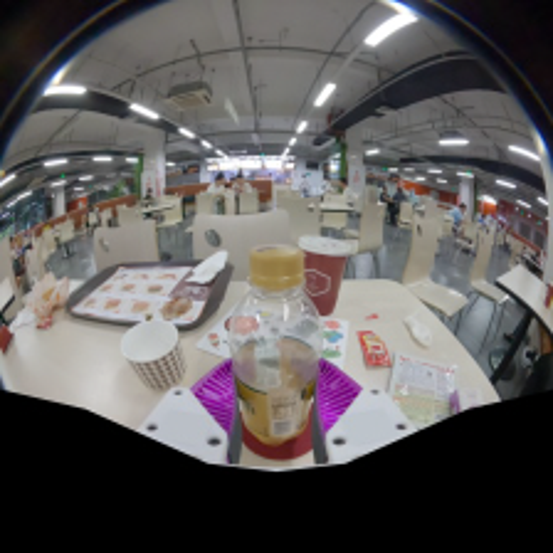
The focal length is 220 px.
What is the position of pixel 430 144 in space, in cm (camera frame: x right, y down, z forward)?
(479.1, -410.0, 438.8)

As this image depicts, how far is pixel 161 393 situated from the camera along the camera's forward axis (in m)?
0.203

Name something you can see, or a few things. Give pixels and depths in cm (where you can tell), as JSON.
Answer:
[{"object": "clear bottle", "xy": [275, 346]}, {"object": "tabletop", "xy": [87, 366]}, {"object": "food tray", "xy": [137, 297], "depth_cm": 39.6}]

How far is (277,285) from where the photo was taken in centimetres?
9.2

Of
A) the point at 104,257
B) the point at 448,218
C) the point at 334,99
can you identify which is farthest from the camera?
the point at 334,99

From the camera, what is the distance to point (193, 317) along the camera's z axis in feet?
1.159

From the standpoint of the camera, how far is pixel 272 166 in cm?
702.3

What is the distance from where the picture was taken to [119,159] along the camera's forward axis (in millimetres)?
4979

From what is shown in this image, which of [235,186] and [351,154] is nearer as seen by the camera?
[235,186]

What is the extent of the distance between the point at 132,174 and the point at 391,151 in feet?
30.139

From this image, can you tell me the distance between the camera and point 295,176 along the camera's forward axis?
712.6 centimetres

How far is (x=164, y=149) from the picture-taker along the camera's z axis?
537.8cm

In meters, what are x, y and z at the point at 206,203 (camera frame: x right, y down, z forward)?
(-1.291, -1.290, 3.590)

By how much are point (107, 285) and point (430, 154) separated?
858.4 cm

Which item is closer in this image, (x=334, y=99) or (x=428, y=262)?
(x=428, y=262)

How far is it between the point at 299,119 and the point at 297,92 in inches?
69.58

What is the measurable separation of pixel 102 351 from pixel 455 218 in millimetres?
5118

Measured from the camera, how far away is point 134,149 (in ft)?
16.395
